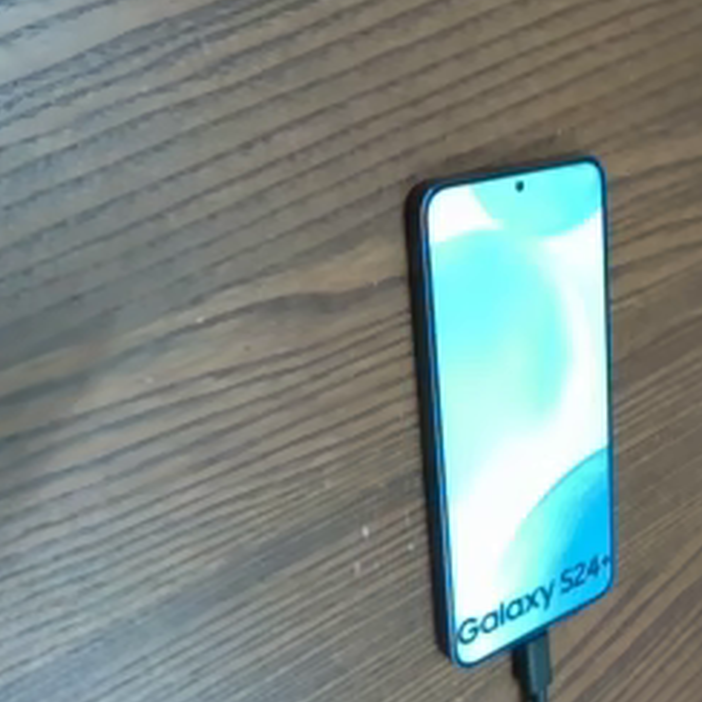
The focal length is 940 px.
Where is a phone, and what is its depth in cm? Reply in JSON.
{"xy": [510, 234], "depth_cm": 28.4}
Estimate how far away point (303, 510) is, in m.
0.265
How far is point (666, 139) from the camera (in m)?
0.333
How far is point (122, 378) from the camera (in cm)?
22.9
